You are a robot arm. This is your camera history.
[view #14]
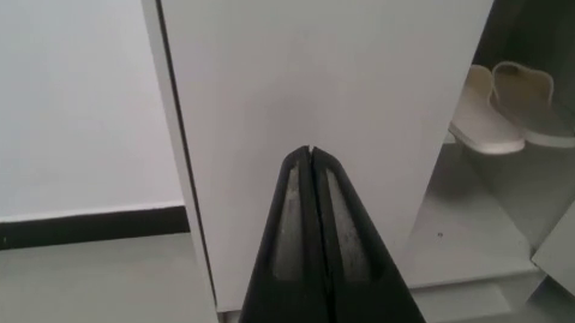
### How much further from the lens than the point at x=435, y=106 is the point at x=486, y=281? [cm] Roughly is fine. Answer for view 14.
36

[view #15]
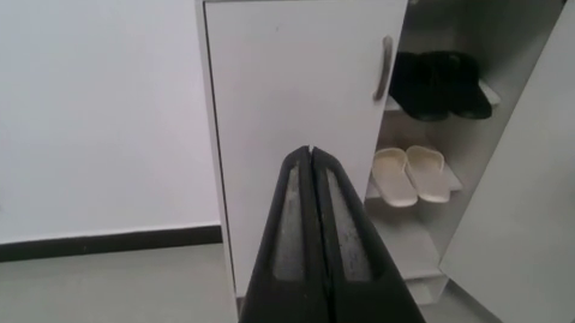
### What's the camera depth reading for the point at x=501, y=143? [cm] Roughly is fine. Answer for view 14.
44

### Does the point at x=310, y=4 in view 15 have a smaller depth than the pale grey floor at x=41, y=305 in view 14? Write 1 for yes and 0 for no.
1

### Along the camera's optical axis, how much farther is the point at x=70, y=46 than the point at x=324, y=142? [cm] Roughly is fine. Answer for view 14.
19

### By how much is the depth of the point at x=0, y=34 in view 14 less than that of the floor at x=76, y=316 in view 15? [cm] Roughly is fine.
43

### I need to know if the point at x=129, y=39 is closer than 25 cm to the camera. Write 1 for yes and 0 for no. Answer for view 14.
0

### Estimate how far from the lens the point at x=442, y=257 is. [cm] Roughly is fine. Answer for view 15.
94

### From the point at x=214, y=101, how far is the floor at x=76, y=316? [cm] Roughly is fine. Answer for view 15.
77

